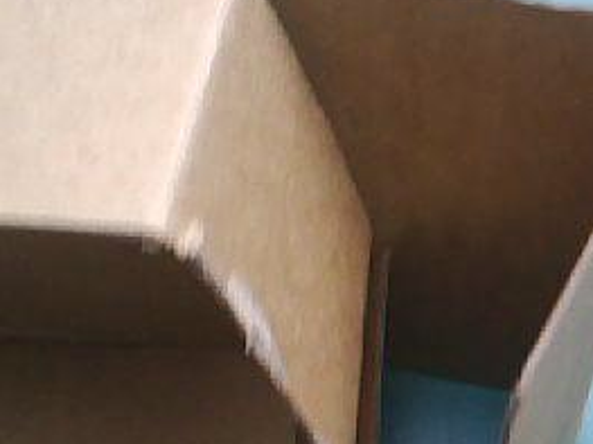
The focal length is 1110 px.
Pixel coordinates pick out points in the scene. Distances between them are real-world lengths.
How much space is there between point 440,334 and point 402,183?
0.082 meters

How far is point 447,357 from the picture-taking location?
0.383 m

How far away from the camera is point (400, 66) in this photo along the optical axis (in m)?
0.269

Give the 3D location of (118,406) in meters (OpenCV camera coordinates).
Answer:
(-0.061, 0.064, 0.390)

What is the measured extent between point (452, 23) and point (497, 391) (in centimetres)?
17.9

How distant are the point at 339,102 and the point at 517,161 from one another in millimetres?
48

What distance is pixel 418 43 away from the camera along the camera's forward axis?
0.857 feet

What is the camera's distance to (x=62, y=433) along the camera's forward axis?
0.385m

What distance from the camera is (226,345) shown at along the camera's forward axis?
0.395 m

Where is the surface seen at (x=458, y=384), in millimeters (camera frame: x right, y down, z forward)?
(58, 58, 395)

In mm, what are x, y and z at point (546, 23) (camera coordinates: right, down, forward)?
(55, -44, 244)

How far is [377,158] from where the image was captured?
0.990ft

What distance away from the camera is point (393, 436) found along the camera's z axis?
0.387 m

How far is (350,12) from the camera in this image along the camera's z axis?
25.8 centimetres

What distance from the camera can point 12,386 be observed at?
394 millimetres
